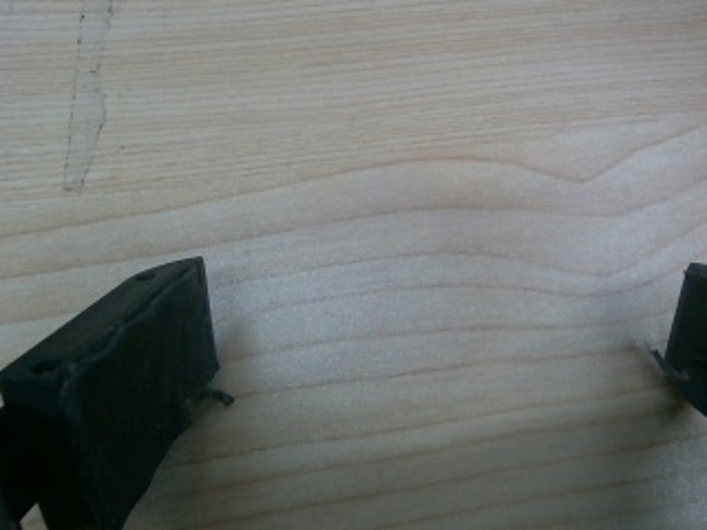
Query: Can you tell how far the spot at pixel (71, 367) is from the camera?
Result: 5.8 cm
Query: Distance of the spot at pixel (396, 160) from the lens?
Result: 11.5 cm
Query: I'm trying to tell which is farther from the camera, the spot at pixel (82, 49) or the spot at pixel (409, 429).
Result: the spot at pixel (82, 49)
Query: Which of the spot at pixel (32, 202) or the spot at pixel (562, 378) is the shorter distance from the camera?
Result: the spot at pixel (562, 378)
